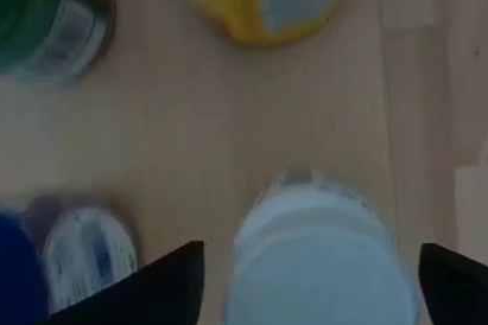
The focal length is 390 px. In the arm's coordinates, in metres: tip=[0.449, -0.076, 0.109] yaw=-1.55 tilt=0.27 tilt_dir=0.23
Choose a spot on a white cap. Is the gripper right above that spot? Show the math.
White cap: at (322, 311)
Going straight down, the gripper lands at: (319, 263)
Gap right in the image ~ -0.001 m
Gap up in the image ~ -0.004 m
Image right, in the arm's axes = (cos(yaw), sin(yaw)) = (cos(-1.55), sin(-1.55)) = (0.021, -1.000)
Image up, in the arm's axes = (-sin(yaw), cos(yaw)) = (1.000, 0.021)
Move = gap right * image right + gap up * image up = -0.001 * (0.021, -1.000) + (-0.004) * (1.000, 0.021) = (-0.004, 0.001) m
New position = tip + move = (0.449, -0.076) + (-0.004, 0.001) = (0.445, -0.075) m
Distance to move = sqrt((-0.004)**2 + 0.001**2) = 0.004 m
Lined up (within 0.02 m)? 0.004 < 0.02, so yes
